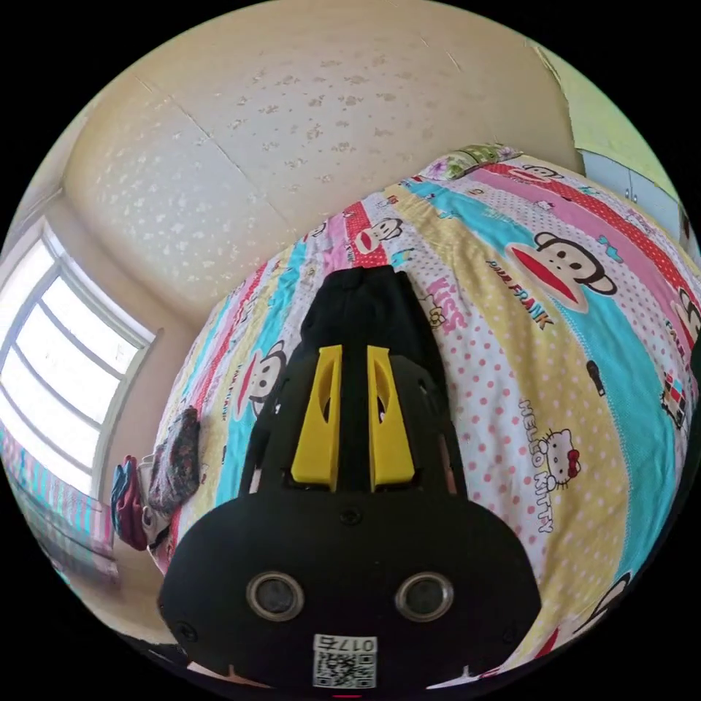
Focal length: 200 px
what is distance of point (236, 354) to the camera
The depth is 0.601 m.

I need the actual distance from point (213, 454) to point (467, 380), not the on-screen one.
They're about 0.541 m apart.

How far apart, point to point, are point (502, 488) and point (319, 309)?
My estimate is 0.380 m.

